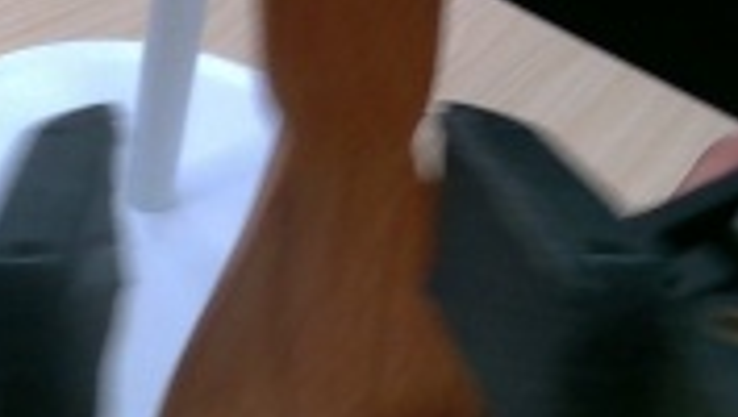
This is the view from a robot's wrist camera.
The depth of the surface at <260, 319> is 13.8 cm.
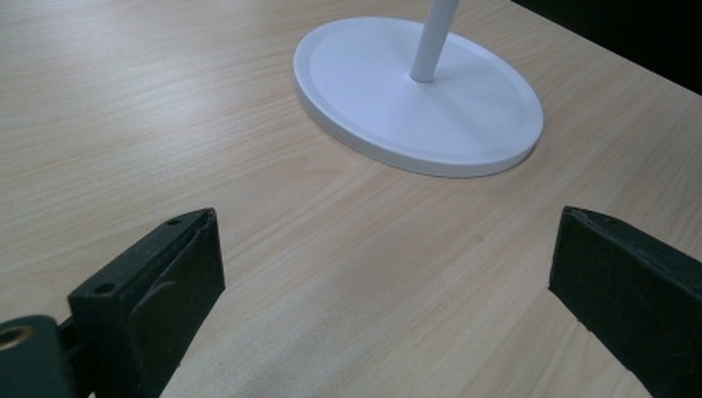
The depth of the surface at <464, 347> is 16.7 cm.
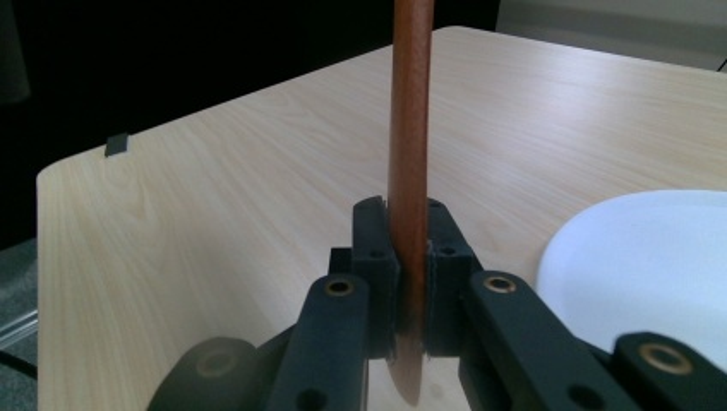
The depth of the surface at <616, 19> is 121.4 cm.
